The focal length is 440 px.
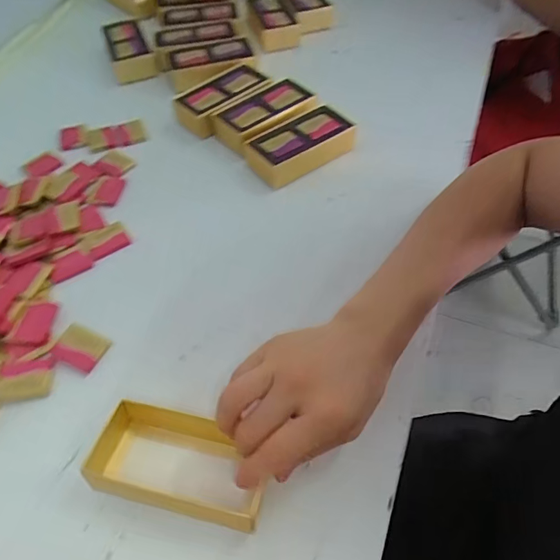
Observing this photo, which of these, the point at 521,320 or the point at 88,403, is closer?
the point at 88,403

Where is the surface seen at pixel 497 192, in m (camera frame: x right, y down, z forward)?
(0.174, -0.071, 0.351)

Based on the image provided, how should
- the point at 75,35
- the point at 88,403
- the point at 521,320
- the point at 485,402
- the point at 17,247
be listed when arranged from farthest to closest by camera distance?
1. the point at 521,320
2. the point at 485,402
3. the point at 75,35
4. the point at 17,247
5. the point at 88,403

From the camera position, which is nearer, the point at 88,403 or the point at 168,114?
the point at 88,403

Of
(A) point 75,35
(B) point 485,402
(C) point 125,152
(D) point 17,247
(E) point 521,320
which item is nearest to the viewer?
(D) point 17,247

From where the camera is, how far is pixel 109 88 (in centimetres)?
61.8

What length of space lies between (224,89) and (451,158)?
2.780 feet

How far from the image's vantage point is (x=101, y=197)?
46.4 cm

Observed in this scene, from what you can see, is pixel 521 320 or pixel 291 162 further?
pixel 521 320

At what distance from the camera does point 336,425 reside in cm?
25.9

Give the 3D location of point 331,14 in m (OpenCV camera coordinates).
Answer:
(0.075, -0.384, 0.633)

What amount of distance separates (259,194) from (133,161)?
0.157 metres

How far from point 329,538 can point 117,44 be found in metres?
0.638

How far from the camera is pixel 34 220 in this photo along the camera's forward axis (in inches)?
17.18

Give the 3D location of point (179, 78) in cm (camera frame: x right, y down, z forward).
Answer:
(-12.5, -25.2, 54.7)

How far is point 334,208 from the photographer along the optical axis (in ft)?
1.529

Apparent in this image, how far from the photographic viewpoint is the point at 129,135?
0.518 meters

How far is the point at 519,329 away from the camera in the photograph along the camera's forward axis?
114.9 centimetres

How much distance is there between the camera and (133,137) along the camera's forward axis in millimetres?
522

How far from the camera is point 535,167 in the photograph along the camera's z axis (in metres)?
0.332

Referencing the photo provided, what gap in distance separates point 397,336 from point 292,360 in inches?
3.11

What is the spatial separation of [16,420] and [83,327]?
0.278 feet

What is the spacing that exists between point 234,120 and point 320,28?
0.271m
